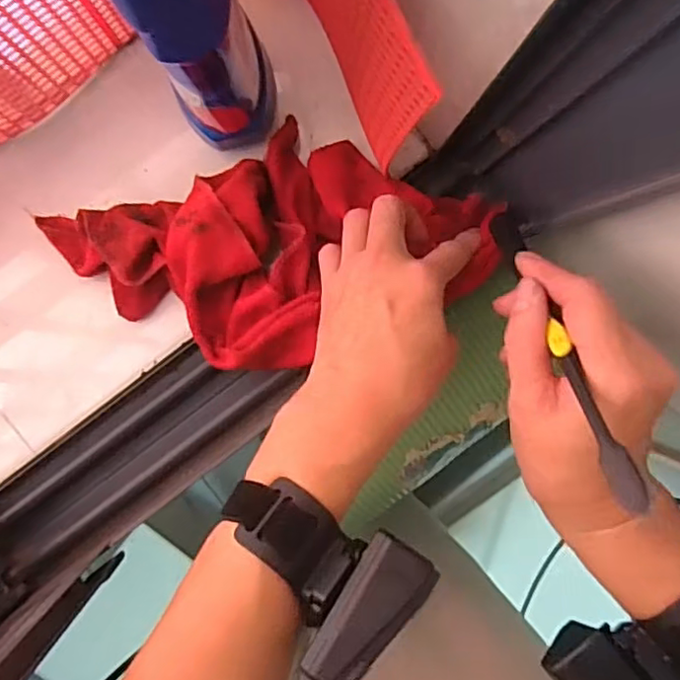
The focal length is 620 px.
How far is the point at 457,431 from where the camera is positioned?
0.49 meters

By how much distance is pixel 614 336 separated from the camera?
0.27 metres

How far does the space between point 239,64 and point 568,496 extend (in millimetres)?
303

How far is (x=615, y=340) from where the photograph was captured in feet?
0.88

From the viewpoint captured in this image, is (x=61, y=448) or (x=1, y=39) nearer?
(x=1, y=39)

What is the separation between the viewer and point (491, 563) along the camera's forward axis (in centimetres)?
82.6

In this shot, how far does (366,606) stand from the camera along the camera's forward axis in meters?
0.28

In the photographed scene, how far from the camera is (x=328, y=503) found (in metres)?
0.29

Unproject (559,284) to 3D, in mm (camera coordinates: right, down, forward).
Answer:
(102, -26, 290)

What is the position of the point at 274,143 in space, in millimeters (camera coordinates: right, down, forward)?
(-43, -129, 407)

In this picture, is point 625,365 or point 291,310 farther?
point 291,310

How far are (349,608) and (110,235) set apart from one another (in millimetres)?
277

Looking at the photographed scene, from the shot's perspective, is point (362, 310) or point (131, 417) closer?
point (362, 310)

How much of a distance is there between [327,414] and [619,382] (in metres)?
0.13

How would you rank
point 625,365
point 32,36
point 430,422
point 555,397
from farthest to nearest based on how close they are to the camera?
point 430,422 → point 32,36 → point 555,397 → point 625,365

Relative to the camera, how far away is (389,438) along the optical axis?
1.007ft

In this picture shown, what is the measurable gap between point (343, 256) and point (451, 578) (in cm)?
33.7

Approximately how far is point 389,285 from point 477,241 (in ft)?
0.28

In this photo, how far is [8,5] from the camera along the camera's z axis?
33.8 cm

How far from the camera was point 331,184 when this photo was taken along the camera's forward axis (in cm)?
40.6

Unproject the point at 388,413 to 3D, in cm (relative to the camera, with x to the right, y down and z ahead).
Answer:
(2.4, 3.6, 30.5)

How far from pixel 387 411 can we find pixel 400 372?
0.02m

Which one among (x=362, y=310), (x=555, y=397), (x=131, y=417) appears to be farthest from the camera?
(x=131, y=417)
